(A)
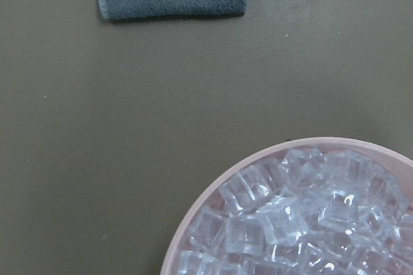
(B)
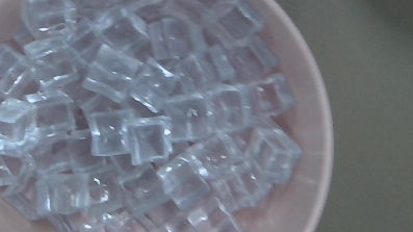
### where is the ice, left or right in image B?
left

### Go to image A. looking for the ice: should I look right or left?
right

